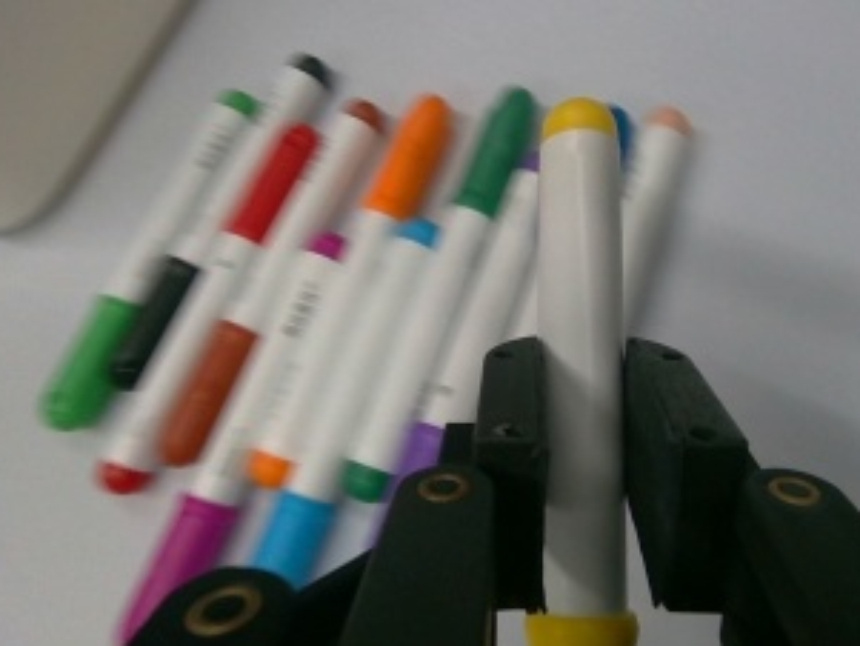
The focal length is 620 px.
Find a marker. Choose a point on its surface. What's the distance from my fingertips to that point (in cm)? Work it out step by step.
Where the fingertips would meet: at (568, 379), depth ~ 11.2 cm
Marker: at (81, 390), depth ~ 20.6 cm
Forward = object depth - fingertip depth = 20.6 - 11.2 = 9.4 cm
Right of the fingertips ~ -15.5 cm
Down from the fingertips ~ 0.9 cm
Straight-line distance = sqrt(forward**2 + right**2 + down**2) = sqrt(9.4**2 + (-15.5)**2 + 0.9**2) = 18.1 cm
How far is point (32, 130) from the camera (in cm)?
23.2
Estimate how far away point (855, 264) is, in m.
0.17
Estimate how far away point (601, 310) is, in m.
0.10
